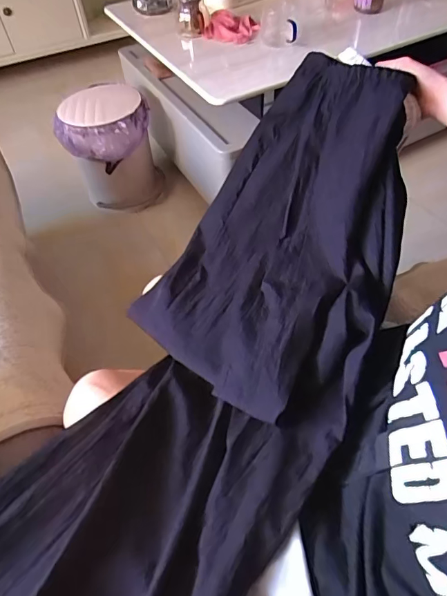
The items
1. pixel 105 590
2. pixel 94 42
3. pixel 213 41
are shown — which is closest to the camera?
pixel 105 590

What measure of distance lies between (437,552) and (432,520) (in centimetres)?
2.1

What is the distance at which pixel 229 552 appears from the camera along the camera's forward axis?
15.18 inches

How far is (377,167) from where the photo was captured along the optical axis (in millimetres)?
494

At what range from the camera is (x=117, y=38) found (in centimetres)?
206.6

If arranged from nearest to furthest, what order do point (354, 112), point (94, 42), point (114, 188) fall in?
point (354, 112) → point (114, 188) → point (94, 42)

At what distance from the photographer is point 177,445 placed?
44.5cm

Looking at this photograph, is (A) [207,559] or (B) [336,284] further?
(B) [336,284]

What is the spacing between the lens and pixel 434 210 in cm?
129.1

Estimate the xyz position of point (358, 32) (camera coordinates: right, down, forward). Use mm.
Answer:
(412, -808, 1130)

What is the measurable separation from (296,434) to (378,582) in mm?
128

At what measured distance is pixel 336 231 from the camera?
1.672 feet

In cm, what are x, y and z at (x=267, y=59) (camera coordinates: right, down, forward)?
(11.7, -62.8, 99.1)

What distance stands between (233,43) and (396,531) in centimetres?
112.6

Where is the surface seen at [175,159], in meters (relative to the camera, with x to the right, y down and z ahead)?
(-0.182, -0.535, 1.509)

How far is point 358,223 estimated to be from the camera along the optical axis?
50.4 centimetres

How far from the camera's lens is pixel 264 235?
1.805ft

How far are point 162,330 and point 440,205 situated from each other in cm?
120.2

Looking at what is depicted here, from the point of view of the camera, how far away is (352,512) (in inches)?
15.42

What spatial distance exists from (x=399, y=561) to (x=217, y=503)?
0.151m

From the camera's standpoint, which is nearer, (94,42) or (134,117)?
(134,117)

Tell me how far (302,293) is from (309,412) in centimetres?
13.3

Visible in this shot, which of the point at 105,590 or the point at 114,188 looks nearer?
the point at 105,590
